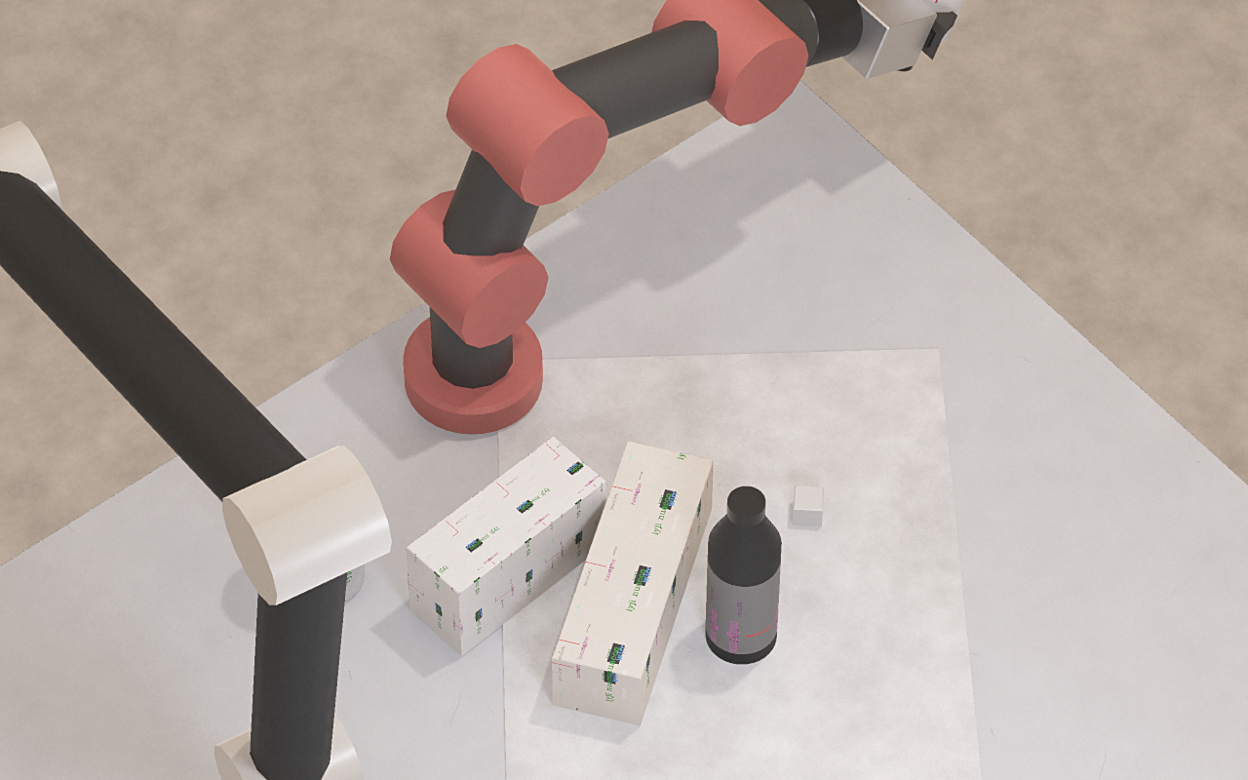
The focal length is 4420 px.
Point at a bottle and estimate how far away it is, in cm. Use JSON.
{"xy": [743, 580], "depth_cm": 344.2}
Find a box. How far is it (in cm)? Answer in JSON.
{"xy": [632, 583], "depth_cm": 350.0}
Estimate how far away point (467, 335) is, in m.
3.558
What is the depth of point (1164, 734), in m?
3.499
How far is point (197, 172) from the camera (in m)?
5.054
